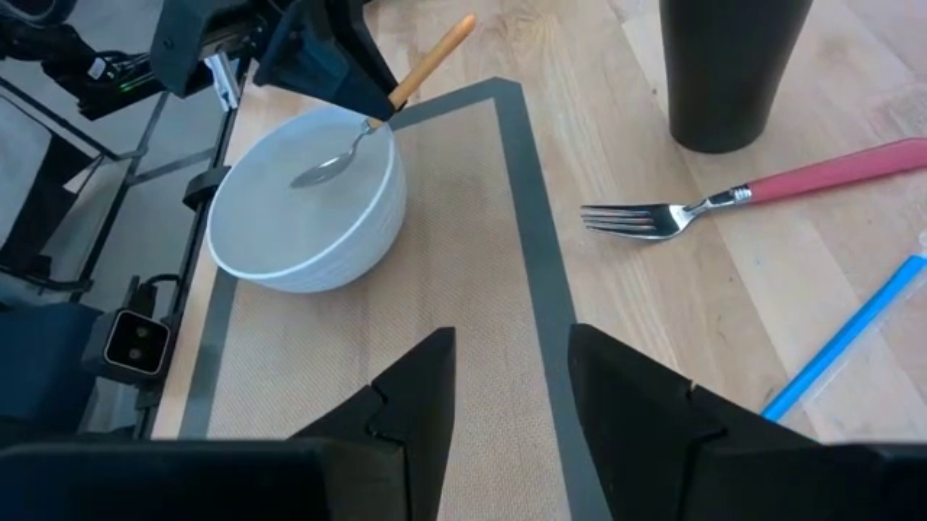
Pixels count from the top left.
### Describe the move, relative to the hand, that would put the fingertips at the spoon near (423, 68). Tell me briefly.
Go 3.5 cm left, 6.6 cm up and 19.6 cm forward.

### lateral/vertical alignment correction for the black cup near (732, 65)
Tell me briefly.
13.1 cm right and 6.7 cm up to line up with the black cup near (732, 65).

### How far past the fingertips, in the pointing direction, is the fork near (753, 194)? Tell me briefly.
Roughly 17.9 cm ahead of the tips.

